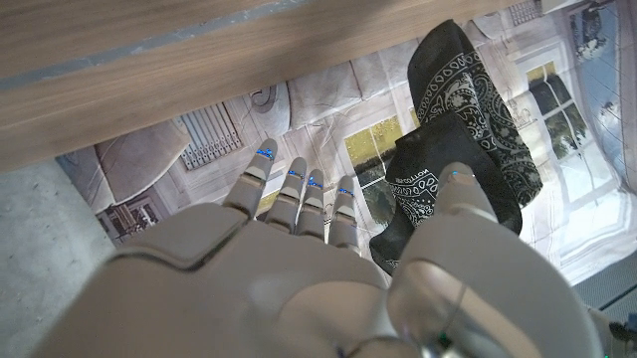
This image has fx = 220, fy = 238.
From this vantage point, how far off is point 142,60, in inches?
9.8 in
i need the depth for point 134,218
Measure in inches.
18.8 in
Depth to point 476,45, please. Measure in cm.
58.6 cm
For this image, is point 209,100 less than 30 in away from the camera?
Yes
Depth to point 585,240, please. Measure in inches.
27.0 in
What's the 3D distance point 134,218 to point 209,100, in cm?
28.8 cm
